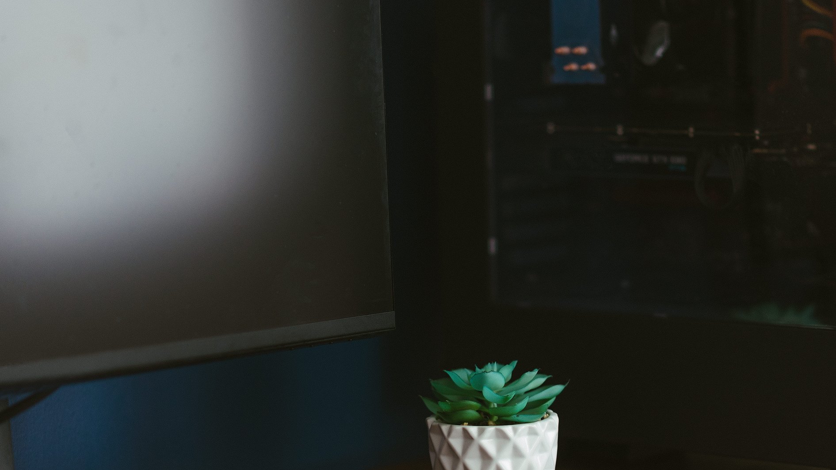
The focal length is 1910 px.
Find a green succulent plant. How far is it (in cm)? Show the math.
Position in the image: (490, 395)
Edge pixels: (421, 398), (564, 388)
Apparent size = sqrt((564 - 421)^2 + (398 - 388)^2) = 143 px
Real size: about 9.9 cm
Distance from the camera = focal length * real size / apparent size = 1910 * 9.9 / 143 = 132.2 cm
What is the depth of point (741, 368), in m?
1.408
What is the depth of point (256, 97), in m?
1.270
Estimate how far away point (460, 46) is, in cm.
155.6
